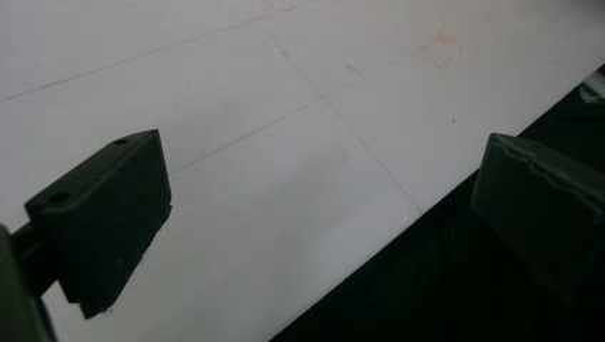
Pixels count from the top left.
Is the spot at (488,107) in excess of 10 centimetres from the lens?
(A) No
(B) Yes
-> (B)
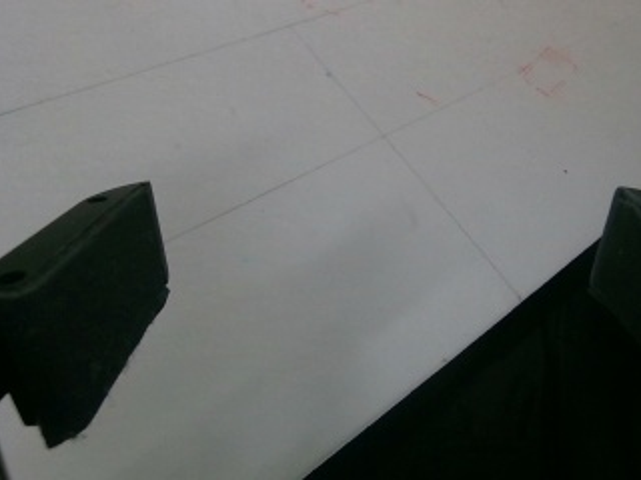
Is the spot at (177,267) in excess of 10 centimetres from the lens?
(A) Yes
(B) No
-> (A)
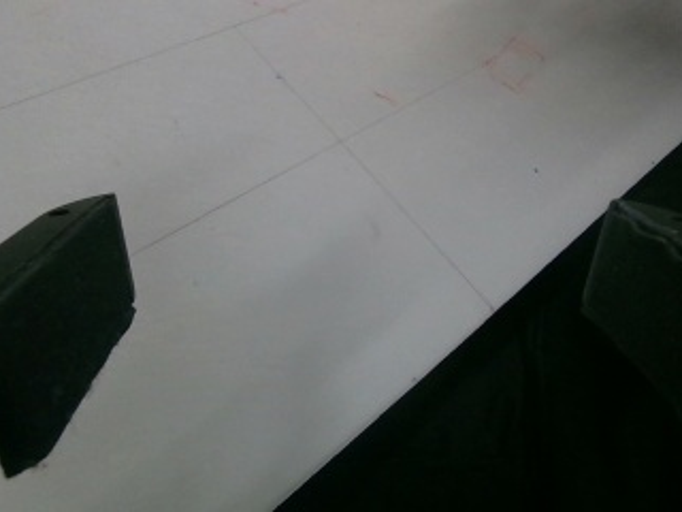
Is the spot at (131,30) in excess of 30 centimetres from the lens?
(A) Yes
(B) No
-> (B)
